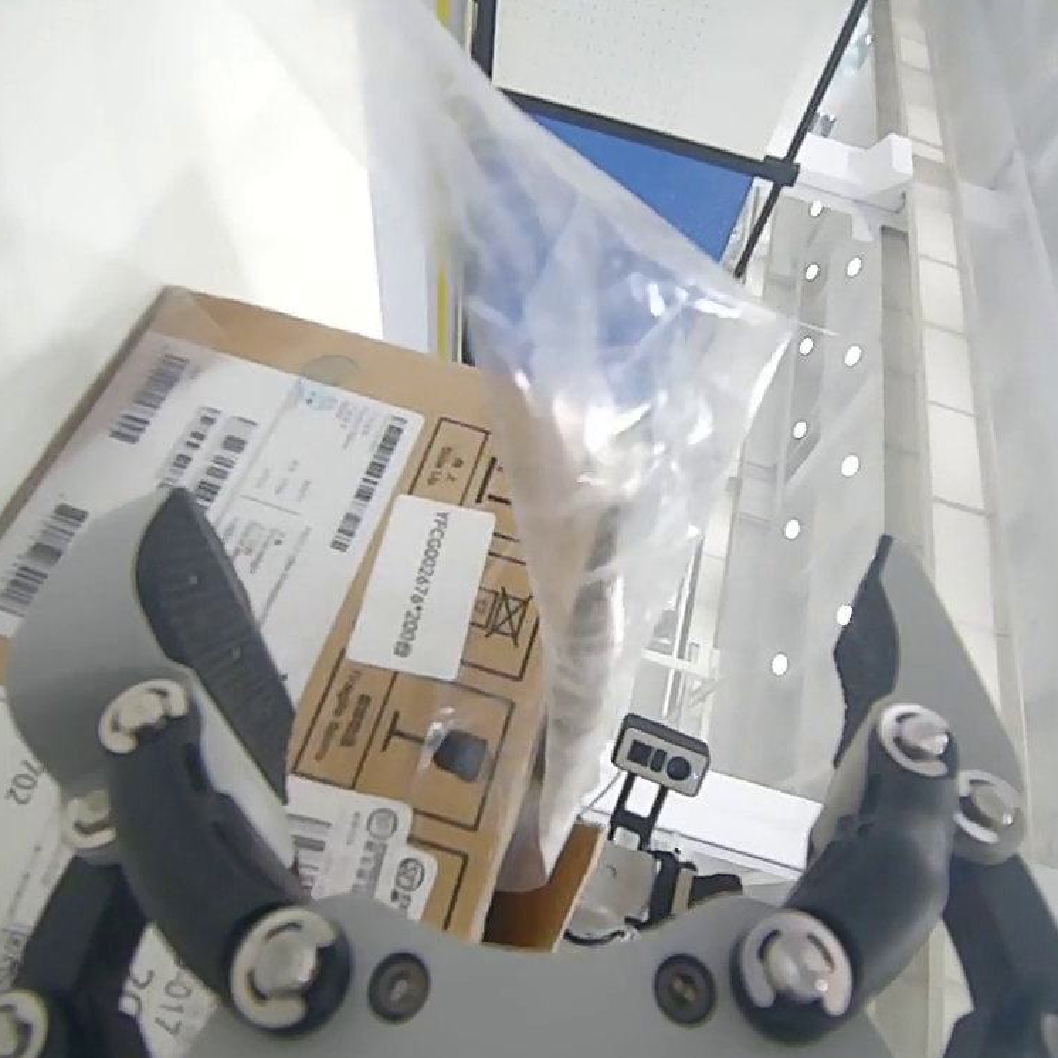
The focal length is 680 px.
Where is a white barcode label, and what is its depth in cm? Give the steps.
Position in the image: (396, 424)
Opposite edges: (337, 551), (400, 417)
Size in the image = sqrt((400 - 337)^2 + (551 - 417)^2) = 148 px
True size: about 4.7 cm
Distance from the camera = focal length * true size / size in the image = 680 * 4.7 / 148 = 21.6 cm
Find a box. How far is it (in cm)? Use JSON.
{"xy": [333, 455], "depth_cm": 20.7}
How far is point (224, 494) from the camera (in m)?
0.198
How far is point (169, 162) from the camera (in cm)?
20.3
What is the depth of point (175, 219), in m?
0.215
